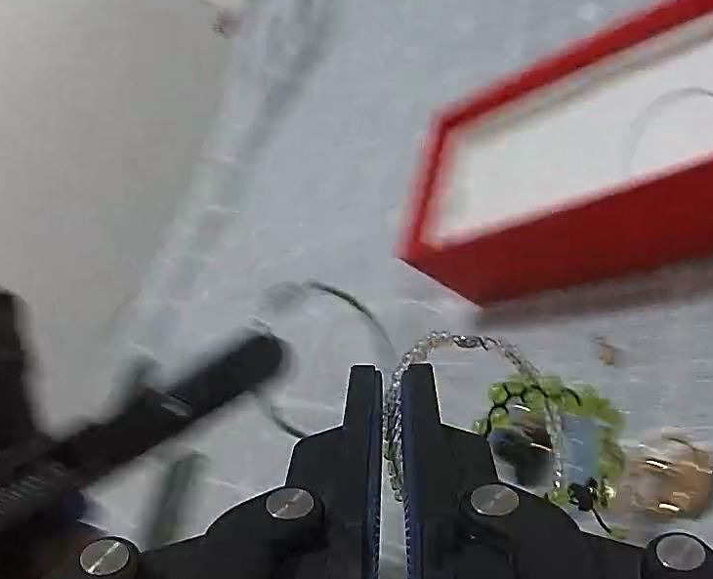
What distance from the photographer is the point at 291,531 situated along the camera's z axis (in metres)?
0.076

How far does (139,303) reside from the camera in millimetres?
894

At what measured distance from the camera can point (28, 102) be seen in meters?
1.547

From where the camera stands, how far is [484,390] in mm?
283

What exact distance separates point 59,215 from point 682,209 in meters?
1.738

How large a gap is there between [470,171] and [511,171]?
0.032 m

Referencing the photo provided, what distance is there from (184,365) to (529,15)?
19.65 inches

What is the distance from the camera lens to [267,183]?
739 millimetres

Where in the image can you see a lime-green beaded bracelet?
(559,401)

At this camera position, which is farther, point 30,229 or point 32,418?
point 30,229

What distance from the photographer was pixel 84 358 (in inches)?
63.48

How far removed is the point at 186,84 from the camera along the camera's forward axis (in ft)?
6.160

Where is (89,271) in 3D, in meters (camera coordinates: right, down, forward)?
(-0.790, -0.038, 1.650)

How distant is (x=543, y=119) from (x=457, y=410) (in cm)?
15.0

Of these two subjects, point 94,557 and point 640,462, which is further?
point 640,462

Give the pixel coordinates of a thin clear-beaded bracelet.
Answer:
[463, 342]

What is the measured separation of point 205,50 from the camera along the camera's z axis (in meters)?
1.930

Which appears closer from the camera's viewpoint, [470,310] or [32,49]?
[470,310]

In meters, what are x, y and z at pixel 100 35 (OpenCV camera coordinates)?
(-0.850, -0.801, 1.697)
